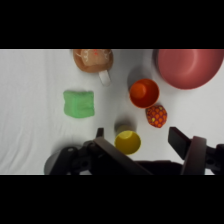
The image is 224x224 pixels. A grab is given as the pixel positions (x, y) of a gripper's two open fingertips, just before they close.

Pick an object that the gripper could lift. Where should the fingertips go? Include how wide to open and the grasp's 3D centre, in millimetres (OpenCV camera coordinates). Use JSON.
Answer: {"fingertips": [[81, 91], [84, 118]], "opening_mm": 89, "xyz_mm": [-96, -27, 388]}

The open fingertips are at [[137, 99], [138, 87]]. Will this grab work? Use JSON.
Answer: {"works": false, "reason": "misses"}

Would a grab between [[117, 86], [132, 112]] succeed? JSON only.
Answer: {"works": false, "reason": "slips"}

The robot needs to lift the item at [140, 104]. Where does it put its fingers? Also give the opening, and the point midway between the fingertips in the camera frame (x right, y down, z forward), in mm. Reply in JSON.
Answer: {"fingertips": [[133, 106], [149, 77]], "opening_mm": 90, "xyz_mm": [83, -60, 347]}

